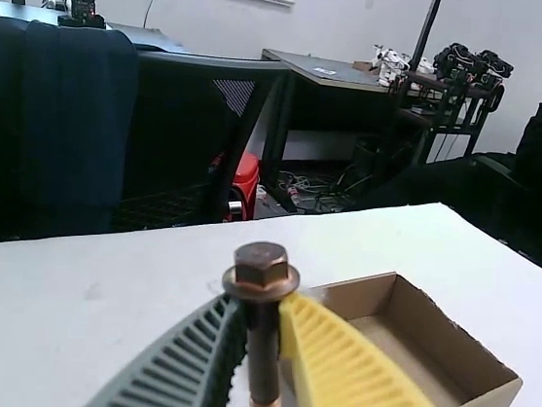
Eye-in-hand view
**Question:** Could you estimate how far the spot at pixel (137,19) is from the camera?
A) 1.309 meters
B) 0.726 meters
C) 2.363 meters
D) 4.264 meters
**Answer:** C

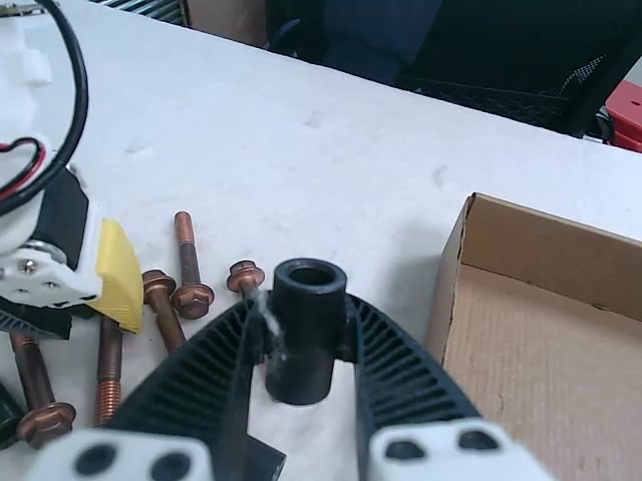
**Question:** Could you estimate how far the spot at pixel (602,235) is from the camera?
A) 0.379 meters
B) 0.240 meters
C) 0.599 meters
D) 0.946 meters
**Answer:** B

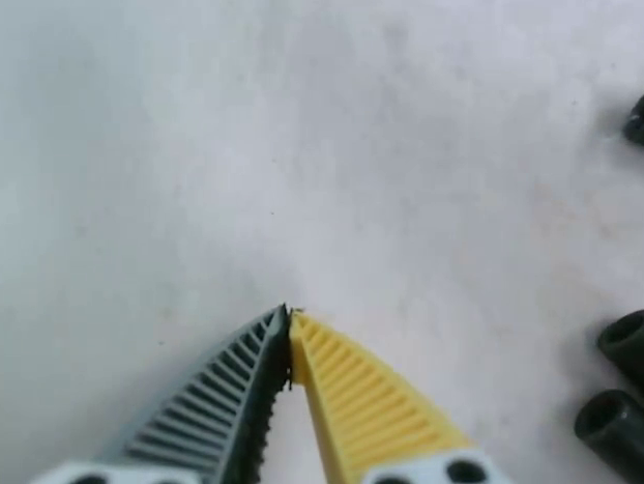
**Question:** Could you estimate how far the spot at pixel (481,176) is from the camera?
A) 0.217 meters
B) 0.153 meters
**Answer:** B

